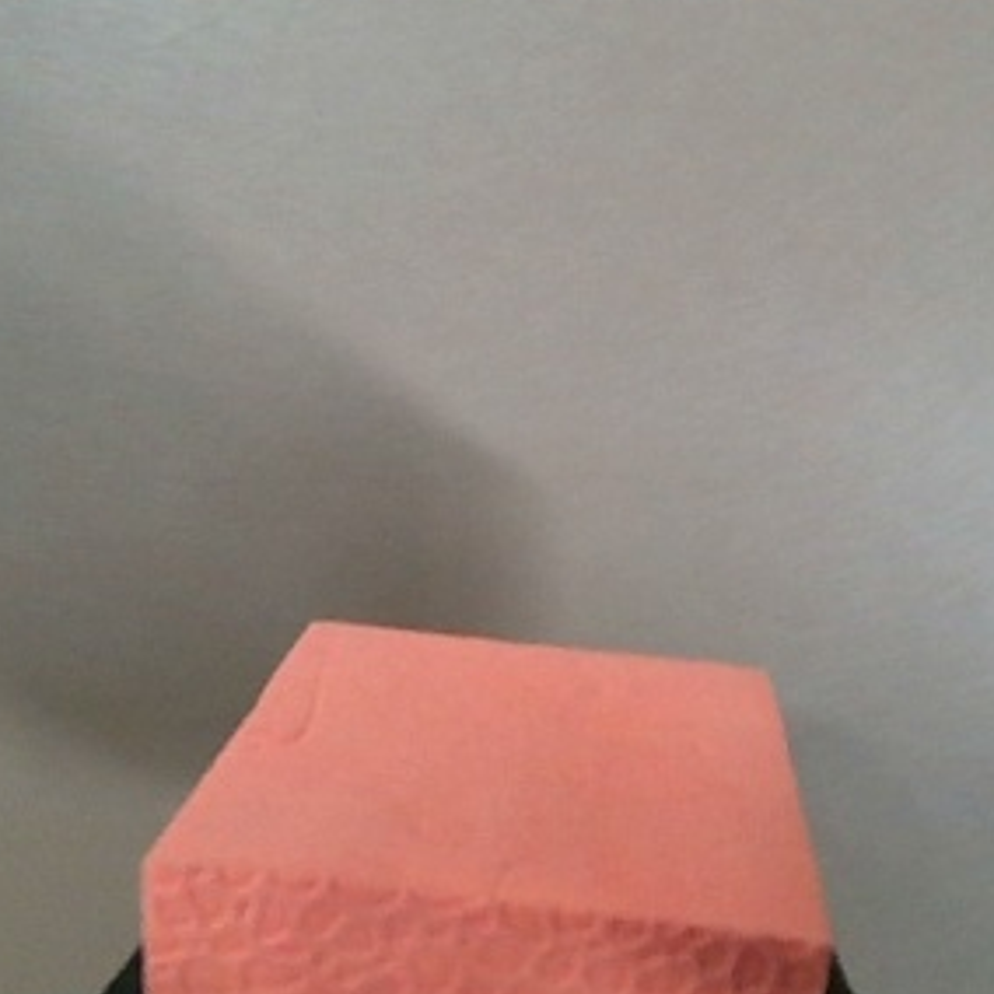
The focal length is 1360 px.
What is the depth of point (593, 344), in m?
0.226
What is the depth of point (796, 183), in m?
0.223
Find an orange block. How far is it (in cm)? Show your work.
Location: (491, 932)
Opposite edges: (148, 957), (827, 957)
Size in the image = 827 - 148 = 679 px
True size ≈ 5.8 cm
Depth = focal length × true size / size in the image = 1360 × 5.8 / 679 = 11.6 cm
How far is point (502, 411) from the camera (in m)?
0.227
